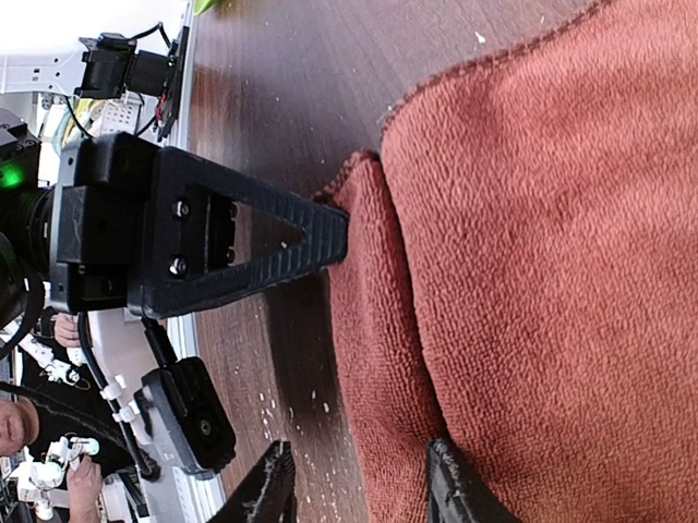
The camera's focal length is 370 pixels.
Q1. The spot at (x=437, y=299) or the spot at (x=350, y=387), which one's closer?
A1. The spot at (x=437, y=299) is nearer the lens.

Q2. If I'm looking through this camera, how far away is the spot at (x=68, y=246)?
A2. Estimated at 100 millimeters.

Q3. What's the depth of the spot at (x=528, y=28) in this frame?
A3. Maybe 92 millimeters.

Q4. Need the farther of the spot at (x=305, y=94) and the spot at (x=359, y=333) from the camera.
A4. The spot at (x=305, y=94), it's more distant.

